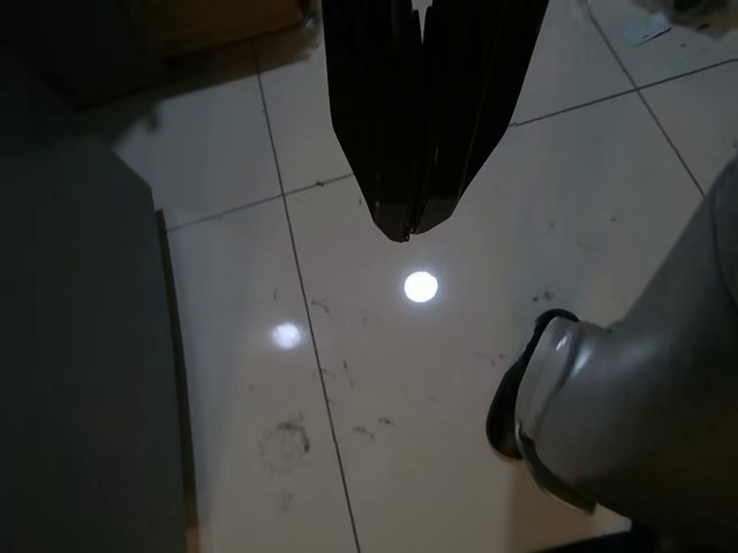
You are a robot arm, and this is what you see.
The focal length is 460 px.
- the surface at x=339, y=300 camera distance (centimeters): 65.5
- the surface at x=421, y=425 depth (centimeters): 59.6
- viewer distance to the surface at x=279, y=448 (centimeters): 60.3
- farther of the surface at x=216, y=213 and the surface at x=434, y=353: surface at x=216, y=213
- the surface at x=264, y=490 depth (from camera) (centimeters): 58.9
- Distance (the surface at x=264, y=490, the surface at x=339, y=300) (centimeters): 27.0
